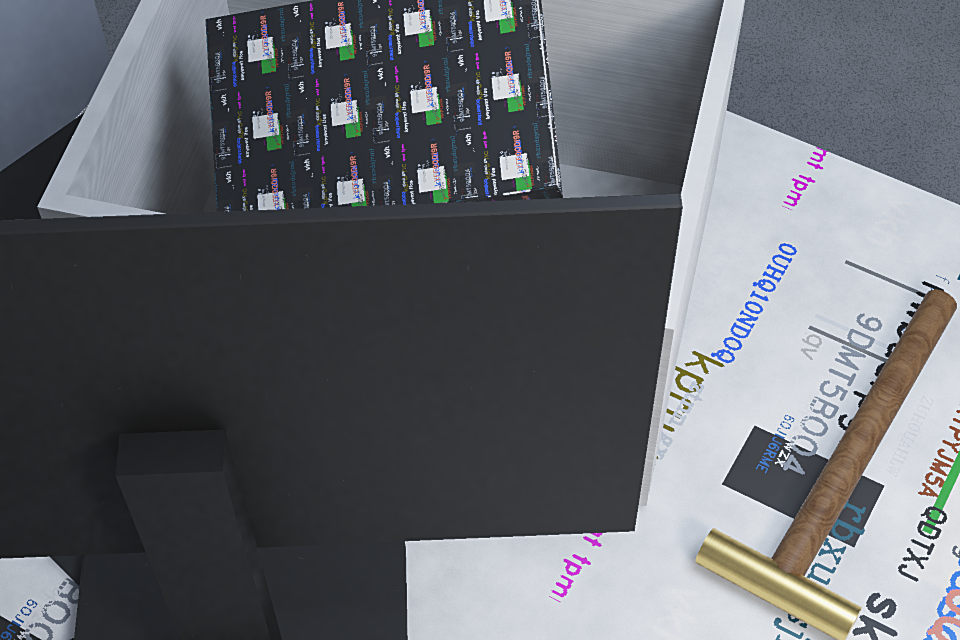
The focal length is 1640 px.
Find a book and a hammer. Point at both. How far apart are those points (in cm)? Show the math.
Book: at (381, 104), depth: about 106.8 cm
Hammer: at (832, 490), depth: about 112.1 cm
Offset across the image: about 40.0 cm
Depth offset = 112.1 - 106.8 = 5.3 cm
Straight-line distance = sqrt(offset across the image^2 + depth offset^2) = sqrt(40.0^2 + 5.3^2) = 40.3 cm
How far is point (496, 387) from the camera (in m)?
0.83
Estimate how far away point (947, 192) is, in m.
2.10
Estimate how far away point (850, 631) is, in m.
1.09
